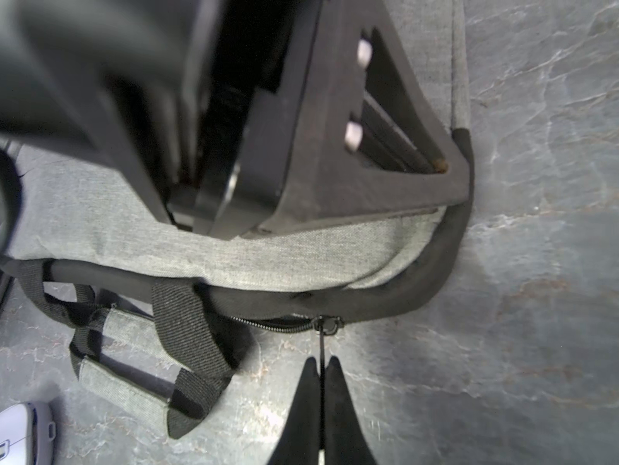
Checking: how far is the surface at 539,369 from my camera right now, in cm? The surface at 539,369 is at a depth of 9.0 cm.
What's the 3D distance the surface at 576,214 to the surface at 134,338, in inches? The straight-line distance between the surface at 576,214 and the surface at 134,338 is 9.5 in.
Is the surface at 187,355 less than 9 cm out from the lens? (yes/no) No
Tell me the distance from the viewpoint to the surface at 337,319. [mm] The surface at 337,319 lies at roughly 114 mm from the camera.
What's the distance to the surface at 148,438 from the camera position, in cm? The estimated depth of the surface at 148,438 from the camera is 16.4 cm.
